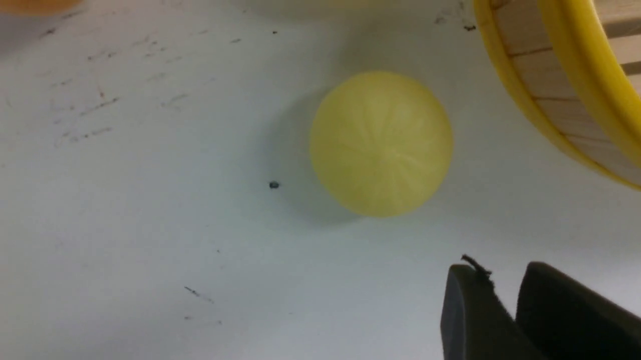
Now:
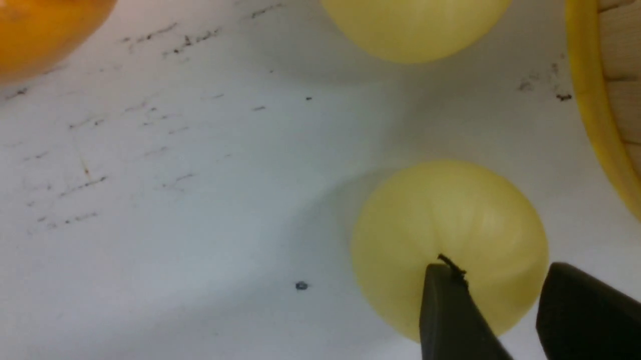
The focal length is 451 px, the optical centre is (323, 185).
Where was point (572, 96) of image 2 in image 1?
[475, 26]
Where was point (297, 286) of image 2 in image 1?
[271, 185]
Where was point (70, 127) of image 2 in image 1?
[88, 59]
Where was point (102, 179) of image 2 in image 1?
[114, 100]
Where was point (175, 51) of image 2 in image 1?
out of view
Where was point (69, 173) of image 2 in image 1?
[88, 96]
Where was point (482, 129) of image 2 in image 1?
[408, 54]
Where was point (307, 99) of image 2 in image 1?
[273, 33]
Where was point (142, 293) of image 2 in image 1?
[147, 193]
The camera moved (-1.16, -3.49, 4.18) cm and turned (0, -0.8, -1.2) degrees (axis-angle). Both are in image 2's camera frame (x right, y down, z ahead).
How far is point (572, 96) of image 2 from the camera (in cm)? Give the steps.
Same point in image 1: (475, 26)
Lens distortion: small
With the camera's turn undone = (475, 26) rotated by (0, 0.8, 1.2) degrees = (485, 29)
Disparity in x = 485 - 572 = -87 px
Pixels from centre = 485 - 323 = 162 px
Depth = (focal length * move right - pixels from centre * move ahead) / disparity = (451 * (-1.16) - 162 * 4.18) / (-87) = (-523.16 - 677.16) / (-87) = -1200.32 / (-87) = 13.8 cm
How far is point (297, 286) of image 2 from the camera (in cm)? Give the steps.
Same point in image 1: (271, 185)
Lens distortion: small
With the camera's turn undone = (271, 185) rotated by (0, 0.8, 1.2) degrees = (277, 184)
Disparity in y = 184 - 286 = -102 px
Pixels from centre = 184 - 185 = -1 px
Depth = (focal length * move down - pixels from centre * move ahead) / disparity = (451 * (-3.49) - (-1) * 4.18) / (-102) = (-1573.99 - (-4.18)) / (-102) = -1569.81 / (-102) = 15.4 cm
